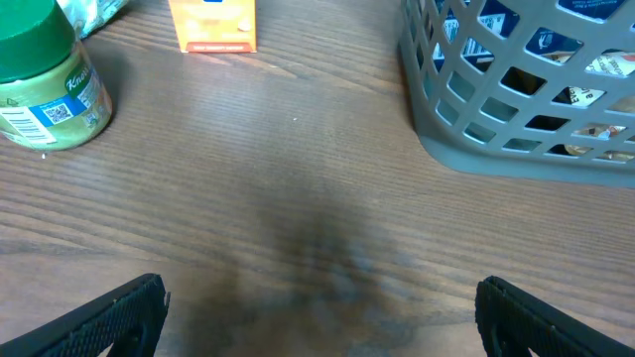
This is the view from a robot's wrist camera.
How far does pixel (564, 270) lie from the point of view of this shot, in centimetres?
Roughly 22 centimetres.
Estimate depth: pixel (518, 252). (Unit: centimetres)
23 centimetres from the camera.
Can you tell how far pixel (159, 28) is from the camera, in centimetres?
Pixel (159, 28) sits about 30 centimetres away.
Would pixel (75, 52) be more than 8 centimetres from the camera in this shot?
yes
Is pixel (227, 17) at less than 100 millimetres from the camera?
no
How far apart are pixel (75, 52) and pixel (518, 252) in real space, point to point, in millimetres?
Roughly 315 millimetres.
